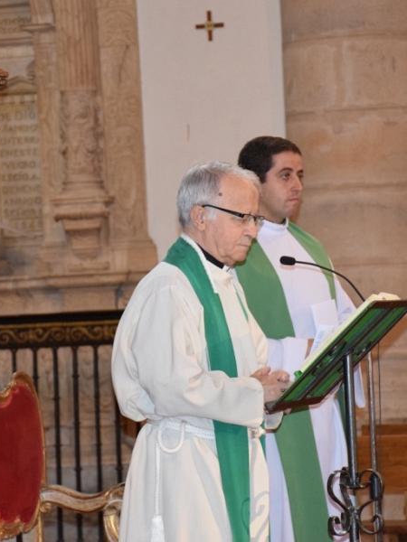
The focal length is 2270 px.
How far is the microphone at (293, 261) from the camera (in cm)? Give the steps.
Edges: (279, 258), (364, 297)
True span across the line of sight ≈ 30.1 cm
Span in the image = √((364 - 279)² + (297 - 258)²) = 94 px
Distance from the camera = focal length · true span / span in the image = 2270 · 30.1 / 94 = 726.9 cm
